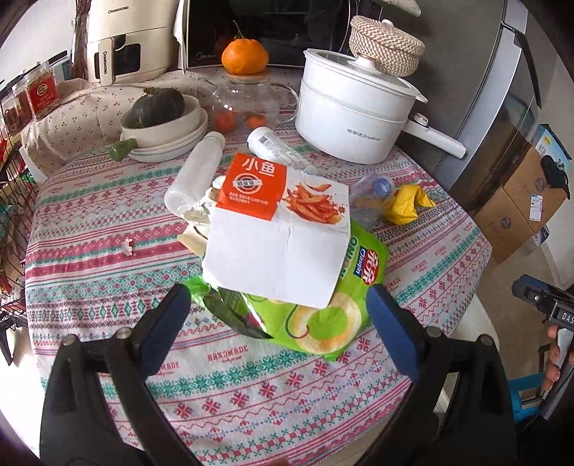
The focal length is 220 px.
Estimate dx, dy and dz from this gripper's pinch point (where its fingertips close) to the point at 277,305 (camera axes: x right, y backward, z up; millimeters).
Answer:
(0, -53, -35)

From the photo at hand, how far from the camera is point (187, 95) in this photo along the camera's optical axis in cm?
34.7

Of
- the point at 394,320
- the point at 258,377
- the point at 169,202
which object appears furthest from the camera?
the point at 169,202

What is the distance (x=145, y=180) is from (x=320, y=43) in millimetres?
482

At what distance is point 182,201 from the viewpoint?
248 mm

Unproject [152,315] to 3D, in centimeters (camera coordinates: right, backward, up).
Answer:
(-5.3, -7.7, -3.8)

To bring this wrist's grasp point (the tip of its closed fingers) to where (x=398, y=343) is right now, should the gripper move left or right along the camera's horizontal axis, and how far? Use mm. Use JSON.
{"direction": "right", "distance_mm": 50}

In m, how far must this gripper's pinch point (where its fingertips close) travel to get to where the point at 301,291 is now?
0.061

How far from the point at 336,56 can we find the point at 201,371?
1.756 ft

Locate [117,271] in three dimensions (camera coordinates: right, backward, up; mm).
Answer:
(-190, -207, -54)

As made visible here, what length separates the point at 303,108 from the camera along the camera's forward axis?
1.206ft

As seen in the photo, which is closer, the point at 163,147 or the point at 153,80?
the point at 163,147

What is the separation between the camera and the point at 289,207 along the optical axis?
0.631 ft

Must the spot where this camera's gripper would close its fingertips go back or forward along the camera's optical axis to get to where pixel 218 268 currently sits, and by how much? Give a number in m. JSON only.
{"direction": "forward", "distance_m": 0.040}

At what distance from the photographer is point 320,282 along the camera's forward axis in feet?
0.605

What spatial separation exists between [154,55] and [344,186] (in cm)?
52.3

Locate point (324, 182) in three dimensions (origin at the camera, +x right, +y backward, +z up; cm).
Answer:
(4.9, -22.2, 4.5)

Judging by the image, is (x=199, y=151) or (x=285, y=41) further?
(x=285, y=41)

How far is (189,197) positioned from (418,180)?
44.6 centimetres

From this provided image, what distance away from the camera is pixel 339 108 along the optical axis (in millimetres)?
310

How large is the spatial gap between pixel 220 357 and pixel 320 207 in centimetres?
17.4

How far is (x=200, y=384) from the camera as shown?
15.8 centimetres

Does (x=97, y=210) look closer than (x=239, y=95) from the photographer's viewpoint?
Yes

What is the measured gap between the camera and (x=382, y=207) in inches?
12.02

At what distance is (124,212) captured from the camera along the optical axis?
0.259 meters

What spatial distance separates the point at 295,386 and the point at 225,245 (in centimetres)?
15.1

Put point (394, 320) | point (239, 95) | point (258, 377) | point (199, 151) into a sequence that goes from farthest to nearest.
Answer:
point (239, 95) > point (199, 151) > point (258, 377) > point (394, 320)
